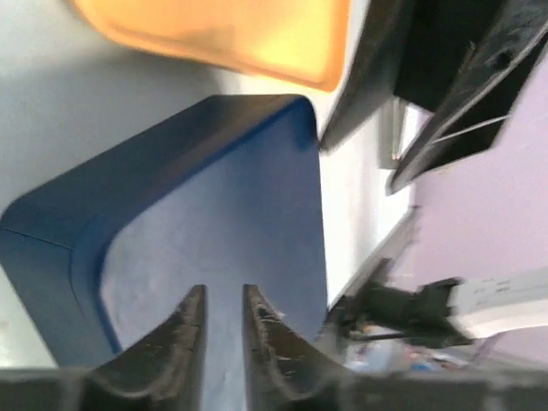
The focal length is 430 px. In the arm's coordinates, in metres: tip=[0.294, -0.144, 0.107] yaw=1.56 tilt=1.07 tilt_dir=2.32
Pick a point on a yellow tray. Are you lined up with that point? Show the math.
Yellow tray: at (276, 39)
Spot straight below the gripper: (156, 273)
Error right in the image ~ 0.192 m
Error up in the image ~ 0.125 m
Image right, in the arm's axes = (cos(yaw), sin(yaw)) = (cos(1.56), sin(1.56)) = (0.011, 1.000)
Image up, in the arm's axes = (-sin(yaw), cos(yaw)) = (-1.000, 0.011)
Move = error right * image right + error up * image up = 0.192 * (0.011, 1.000) + 0.125 * (-1.000, 0.011) = (-0.123, 0.193) m
Target = tip + move = (0.294, -0.144) + (-0.123, 0.193) = (0.171, 0.049) m
Length of the move = sqrt((-0.123)**2 + 0.193**2) = 0.229 m
Lined up (within 0.02 m)? 0.229 >= 0.02, so no
